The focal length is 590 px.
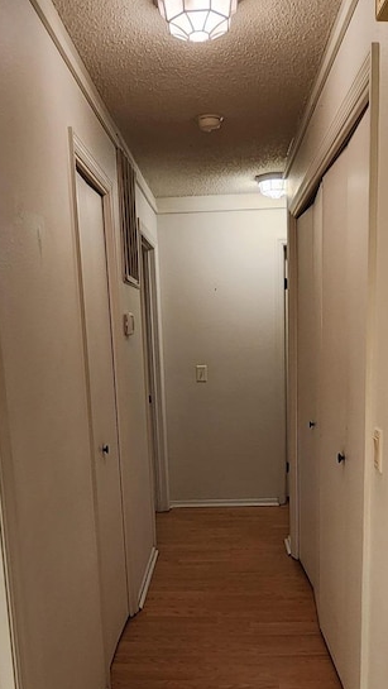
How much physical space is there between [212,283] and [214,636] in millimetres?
2719

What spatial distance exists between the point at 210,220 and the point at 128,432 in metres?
2.22

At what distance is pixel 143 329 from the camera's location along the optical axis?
3914 mm

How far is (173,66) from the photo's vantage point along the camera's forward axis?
236cm

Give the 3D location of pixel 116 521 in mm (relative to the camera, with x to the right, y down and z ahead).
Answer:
(-347, 807, 2568)

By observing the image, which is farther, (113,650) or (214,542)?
(214,542)

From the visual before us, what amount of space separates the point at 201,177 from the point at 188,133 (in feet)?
2.95

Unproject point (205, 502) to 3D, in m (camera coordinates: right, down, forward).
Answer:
(0.09, 1.29, 4.62)

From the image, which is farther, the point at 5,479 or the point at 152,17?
the point at 152,17

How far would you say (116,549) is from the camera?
100 inches

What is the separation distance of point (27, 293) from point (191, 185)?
290 cm

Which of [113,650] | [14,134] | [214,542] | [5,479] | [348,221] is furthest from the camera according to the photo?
[214,542]

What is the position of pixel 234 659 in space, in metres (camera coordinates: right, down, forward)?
(0.18, 1.37, 2.37)

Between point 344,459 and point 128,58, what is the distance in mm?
1595

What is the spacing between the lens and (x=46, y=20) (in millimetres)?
1857

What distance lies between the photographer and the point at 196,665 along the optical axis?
91.9 inches

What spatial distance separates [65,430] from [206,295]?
2.95m

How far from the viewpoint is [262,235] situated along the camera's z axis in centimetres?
462

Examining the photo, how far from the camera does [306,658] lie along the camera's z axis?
2.35 m

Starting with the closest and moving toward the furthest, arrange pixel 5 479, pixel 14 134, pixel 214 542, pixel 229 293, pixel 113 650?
pixel 5 479 < pixel 14 134 < pixel 113 650 < pixel 214 542 < pixel 229 293

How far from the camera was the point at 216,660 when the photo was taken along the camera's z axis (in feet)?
7.78

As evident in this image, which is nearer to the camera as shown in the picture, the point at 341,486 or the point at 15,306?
the point at 15,306

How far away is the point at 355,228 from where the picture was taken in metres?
1.89
